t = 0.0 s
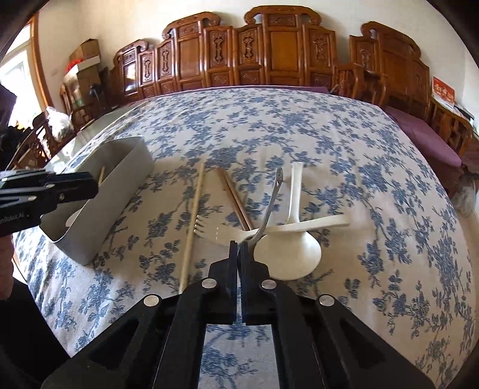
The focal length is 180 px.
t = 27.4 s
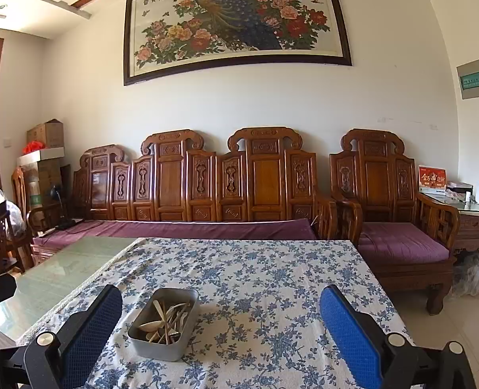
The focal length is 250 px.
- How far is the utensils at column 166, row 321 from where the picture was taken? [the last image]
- approximately 49.3 centimeters
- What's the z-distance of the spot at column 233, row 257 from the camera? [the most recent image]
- approximately 88.7 centimeters
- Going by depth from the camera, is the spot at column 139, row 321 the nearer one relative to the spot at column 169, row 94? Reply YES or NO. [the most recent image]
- YES
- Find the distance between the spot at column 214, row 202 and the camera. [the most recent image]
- approximately 172.4 centimeters
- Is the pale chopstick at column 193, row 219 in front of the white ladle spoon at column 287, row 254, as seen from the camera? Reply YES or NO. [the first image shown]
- NO
